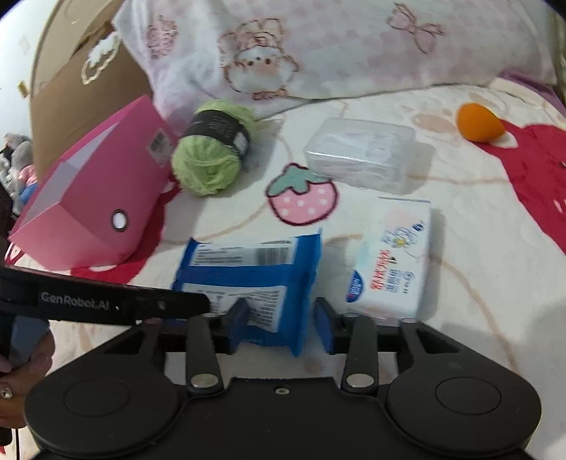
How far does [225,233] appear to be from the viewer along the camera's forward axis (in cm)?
23.1

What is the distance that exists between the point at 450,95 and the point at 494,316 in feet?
0.868

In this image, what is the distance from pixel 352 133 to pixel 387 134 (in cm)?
3.1

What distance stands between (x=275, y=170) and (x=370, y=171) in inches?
3.94

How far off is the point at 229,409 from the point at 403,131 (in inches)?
8.88

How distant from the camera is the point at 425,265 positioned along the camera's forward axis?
0.439 feet

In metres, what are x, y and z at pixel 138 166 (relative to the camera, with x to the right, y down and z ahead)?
(-0.173, -0.095, 0.275)

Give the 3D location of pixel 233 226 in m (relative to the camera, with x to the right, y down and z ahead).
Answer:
(-0.043, -0.017, 0.232)

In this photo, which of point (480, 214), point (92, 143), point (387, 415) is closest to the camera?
point (387, 415)

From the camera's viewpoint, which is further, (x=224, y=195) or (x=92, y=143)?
(x=92, y=143)

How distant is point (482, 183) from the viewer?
0.535 ft

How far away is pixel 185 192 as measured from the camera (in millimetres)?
298

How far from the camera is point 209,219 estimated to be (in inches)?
9.86

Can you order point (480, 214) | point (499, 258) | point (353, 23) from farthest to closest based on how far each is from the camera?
point (353, 23) > point (480, 214) > point (499, 258)

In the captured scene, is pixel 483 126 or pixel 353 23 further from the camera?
pixel 353 23

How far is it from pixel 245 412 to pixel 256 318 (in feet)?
0.262

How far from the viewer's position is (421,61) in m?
0.232

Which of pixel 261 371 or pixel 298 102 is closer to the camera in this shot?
pixel 261 371

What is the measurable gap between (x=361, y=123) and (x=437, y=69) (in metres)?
0.166

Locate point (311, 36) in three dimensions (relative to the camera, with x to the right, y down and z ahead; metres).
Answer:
(0.036, -0.260, 0.253)

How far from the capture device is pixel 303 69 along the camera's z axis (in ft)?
0.905

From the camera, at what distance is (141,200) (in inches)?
11.00

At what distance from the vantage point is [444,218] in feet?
0.532
